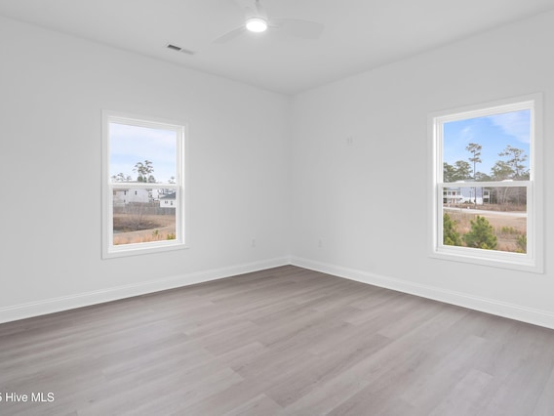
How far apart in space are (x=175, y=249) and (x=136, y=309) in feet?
3.27

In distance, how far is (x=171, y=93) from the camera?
4309mm

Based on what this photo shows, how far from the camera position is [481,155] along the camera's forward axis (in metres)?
3.62

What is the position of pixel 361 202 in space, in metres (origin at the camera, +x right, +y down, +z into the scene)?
(1.21, -0.08, 4.66)

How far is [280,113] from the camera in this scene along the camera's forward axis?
5.64 meters

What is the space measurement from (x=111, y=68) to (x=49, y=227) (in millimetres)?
1924

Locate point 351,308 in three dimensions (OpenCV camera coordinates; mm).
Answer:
(829, 1110, 3595)

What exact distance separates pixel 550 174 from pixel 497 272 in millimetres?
1085

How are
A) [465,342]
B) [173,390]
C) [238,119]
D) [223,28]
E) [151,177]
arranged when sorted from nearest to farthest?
[173,390]
[465,342]
[223,28]
[151,177]
[238,119]

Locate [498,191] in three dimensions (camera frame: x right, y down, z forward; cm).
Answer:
(240, -17, 349)

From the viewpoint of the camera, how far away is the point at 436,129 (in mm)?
3928

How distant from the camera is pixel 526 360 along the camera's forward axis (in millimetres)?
2463

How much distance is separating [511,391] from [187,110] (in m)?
4.43

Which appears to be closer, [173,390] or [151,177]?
[173,390]

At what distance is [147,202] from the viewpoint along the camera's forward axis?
14.0ft

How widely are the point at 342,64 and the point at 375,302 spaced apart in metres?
3.05

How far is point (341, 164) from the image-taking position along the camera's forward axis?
194 inches

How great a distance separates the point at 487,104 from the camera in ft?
11.2

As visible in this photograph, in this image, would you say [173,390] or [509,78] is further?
[509,78]

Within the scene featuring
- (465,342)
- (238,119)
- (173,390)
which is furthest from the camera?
(238,119)

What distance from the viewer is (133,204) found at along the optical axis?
13.6 feet

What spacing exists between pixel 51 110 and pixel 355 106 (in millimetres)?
3756

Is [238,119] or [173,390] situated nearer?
[173,390]
